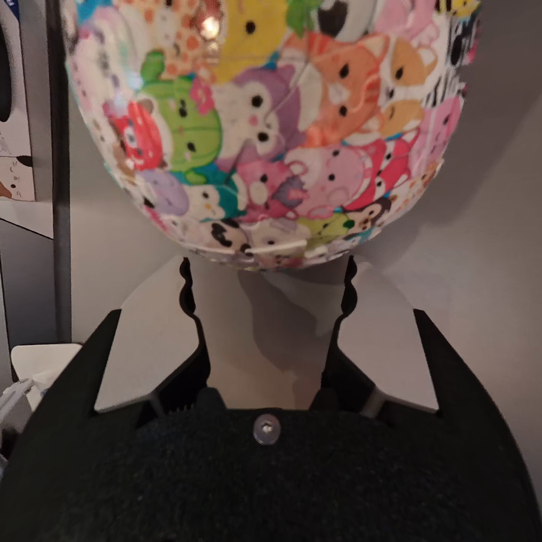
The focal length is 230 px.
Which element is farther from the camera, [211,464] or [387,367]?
[387,367]

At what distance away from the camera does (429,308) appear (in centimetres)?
15.8

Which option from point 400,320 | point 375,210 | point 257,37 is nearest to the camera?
point 257,37

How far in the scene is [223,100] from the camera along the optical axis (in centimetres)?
4.1

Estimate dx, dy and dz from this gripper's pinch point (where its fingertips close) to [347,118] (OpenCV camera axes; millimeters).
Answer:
(16, -19, -100)

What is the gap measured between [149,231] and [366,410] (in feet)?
0.71

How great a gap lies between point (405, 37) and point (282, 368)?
0.683ft

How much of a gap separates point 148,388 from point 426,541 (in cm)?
6.3

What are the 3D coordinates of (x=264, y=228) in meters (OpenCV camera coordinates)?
(-0.002, -0.011, 0.059)

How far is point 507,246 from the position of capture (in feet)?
0.45

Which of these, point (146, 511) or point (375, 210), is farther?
point (375, 210)

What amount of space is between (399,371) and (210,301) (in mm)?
171

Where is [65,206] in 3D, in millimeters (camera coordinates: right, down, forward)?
(-210, -65, 232)

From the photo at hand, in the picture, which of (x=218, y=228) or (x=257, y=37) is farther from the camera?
(x=218, y=228)

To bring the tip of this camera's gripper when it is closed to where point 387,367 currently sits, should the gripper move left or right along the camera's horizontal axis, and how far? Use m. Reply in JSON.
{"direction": "right", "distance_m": 0.035}

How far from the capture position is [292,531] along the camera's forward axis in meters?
0.04

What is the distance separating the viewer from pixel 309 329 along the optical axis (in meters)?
0.19

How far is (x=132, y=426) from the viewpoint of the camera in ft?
0.17

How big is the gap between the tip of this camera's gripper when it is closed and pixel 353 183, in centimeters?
9.4

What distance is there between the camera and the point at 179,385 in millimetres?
65

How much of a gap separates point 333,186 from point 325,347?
6.35 inches

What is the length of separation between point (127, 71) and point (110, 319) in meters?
0.07

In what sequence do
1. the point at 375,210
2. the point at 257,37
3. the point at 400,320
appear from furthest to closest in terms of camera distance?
the point at 400,320, the point at 375,210, the point at 257,37

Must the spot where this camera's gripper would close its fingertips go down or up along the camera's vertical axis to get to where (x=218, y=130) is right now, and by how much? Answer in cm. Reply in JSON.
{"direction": "up", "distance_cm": 1.8}

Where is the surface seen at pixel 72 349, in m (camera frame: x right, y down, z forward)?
(-0.239, 0.095, 0.275)

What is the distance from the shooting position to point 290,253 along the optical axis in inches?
2.65

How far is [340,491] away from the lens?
0.134 ft
